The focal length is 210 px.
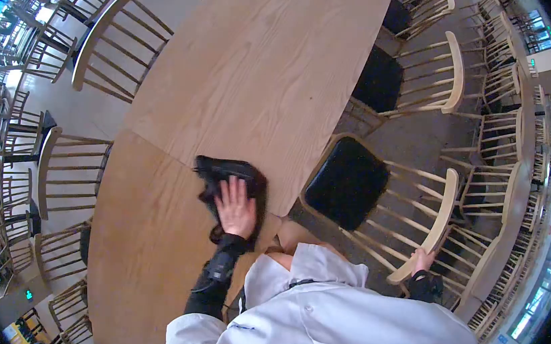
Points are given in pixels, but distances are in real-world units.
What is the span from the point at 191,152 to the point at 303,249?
0.422 meters

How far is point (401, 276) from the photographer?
1.674 feet

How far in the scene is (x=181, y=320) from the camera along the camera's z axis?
26.3cm

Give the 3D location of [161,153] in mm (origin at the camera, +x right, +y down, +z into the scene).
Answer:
(-337, -53, 540)

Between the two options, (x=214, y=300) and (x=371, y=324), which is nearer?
(x=371, y=324)

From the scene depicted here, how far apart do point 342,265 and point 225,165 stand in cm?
41.9

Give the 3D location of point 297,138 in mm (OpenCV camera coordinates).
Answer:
(61, -91, 559)

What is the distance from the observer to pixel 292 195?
22.54 inches

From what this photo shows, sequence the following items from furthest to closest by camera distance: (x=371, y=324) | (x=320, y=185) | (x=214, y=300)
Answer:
(x=320, y=185)
(x=214, y=300)
(x=371, y=324)

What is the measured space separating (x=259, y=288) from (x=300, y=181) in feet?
1.007

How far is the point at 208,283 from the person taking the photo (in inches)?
14.48

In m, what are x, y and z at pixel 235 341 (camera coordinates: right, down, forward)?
(-0.047, 0.207, 0.184)

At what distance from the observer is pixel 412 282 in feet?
1.499

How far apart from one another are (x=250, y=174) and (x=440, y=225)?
679 millimetres

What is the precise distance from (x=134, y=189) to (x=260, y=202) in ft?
1.321

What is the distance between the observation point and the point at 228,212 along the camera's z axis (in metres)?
0.542

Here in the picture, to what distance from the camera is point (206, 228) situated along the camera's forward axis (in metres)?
0.556

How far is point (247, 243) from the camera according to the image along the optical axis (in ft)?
1.809

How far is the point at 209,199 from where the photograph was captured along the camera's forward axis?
553 mm

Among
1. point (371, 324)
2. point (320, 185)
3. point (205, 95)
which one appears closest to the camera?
point (371, 324)

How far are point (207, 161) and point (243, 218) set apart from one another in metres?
0.187

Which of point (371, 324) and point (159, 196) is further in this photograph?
point (159, 196)
